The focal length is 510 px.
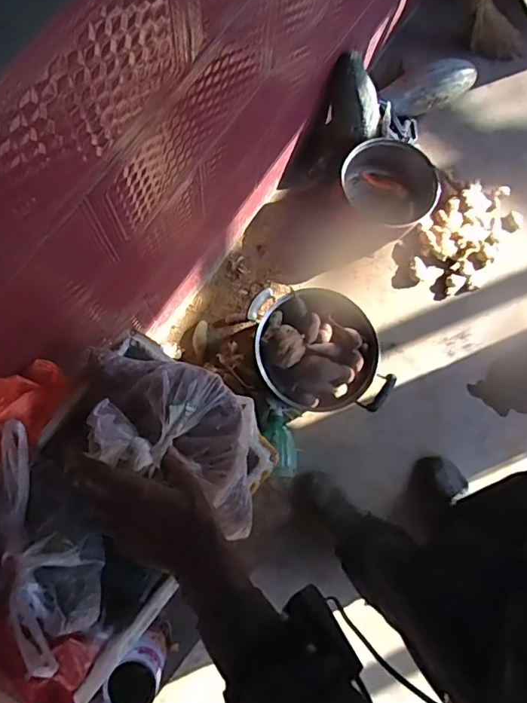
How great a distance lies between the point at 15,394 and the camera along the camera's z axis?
610mm

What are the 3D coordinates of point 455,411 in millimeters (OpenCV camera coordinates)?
(483, 148, 1360)

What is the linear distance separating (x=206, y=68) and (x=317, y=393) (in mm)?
740

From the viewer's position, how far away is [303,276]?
141.7cm

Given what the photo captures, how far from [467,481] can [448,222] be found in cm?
67.2

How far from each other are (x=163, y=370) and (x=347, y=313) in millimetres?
668

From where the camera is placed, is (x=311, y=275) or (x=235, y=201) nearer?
(x=235, y=201)

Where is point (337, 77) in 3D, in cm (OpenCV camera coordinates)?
(17.0, -64.2, 116.4)

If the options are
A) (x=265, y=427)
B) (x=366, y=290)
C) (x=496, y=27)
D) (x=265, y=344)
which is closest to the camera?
(x=265, y=344)

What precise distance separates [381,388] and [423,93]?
0.872 metres

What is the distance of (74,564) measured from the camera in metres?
0.538

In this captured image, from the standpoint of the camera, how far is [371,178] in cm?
141.6

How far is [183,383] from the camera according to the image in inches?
23.04

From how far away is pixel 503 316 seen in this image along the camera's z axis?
1441 mm

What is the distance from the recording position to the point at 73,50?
1.266ft

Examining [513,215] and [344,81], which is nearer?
[344,81]

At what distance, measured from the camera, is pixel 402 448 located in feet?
4.392

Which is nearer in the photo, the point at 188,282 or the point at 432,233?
the point at 188,282

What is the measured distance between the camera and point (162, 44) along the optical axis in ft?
1.600

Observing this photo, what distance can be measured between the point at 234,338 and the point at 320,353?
23.4cm

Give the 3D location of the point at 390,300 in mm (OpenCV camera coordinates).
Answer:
(335, -142, 1396)

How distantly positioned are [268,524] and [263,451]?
0.163 meters

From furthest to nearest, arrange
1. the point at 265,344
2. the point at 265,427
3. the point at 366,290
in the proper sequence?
the point at 366,290, the point at 265,427, the point at 265,344
